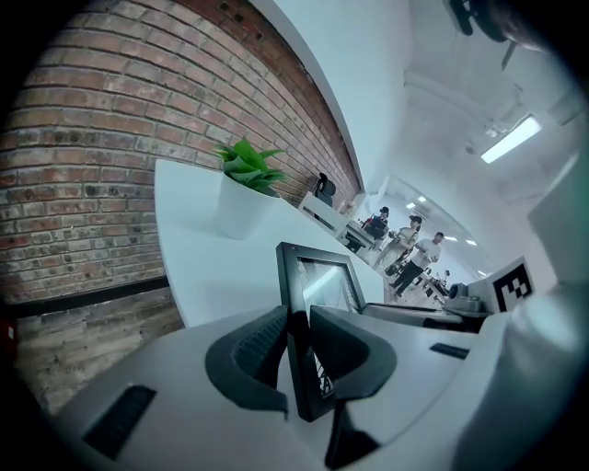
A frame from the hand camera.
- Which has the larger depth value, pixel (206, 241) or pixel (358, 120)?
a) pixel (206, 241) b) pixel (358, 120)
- b
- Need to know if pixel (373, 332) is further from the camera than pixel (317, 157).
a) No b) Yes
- a
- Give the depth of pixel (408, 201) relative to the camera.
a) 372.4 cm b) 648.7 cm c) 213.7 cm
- a
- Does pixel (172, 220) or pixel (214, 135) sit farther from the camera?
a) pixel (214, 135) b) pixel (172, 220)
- a
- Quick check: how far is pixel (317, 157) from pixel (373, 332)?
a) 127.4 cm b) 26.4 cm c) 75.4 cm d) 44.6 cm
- a
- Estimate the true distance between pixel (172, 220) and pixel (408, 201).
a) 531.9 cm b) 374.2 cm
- a
